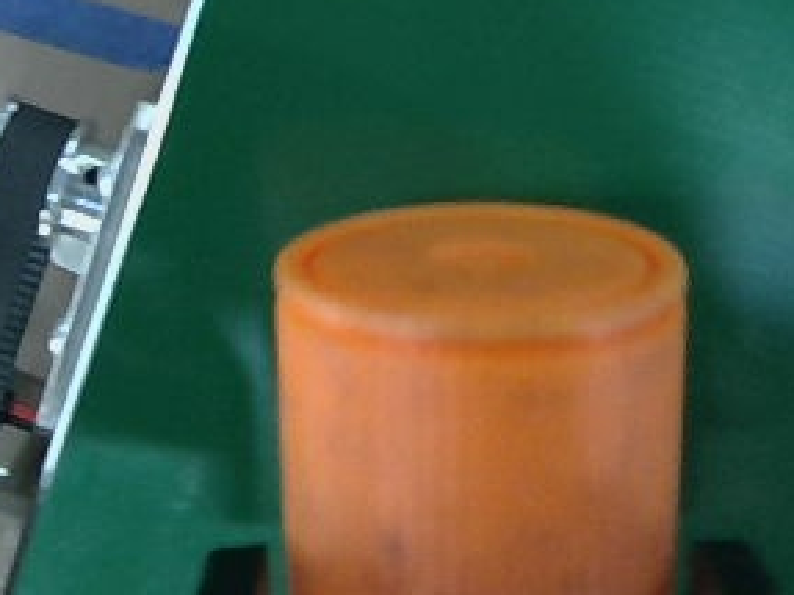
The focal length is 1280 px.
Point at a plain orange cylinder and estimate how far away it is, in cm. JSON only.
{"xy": [474, 352], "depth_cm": 12.4}
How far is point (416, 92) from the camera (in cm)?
16.4
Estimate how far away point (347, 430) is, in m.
0.13
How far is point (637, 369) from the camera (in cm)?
13.0
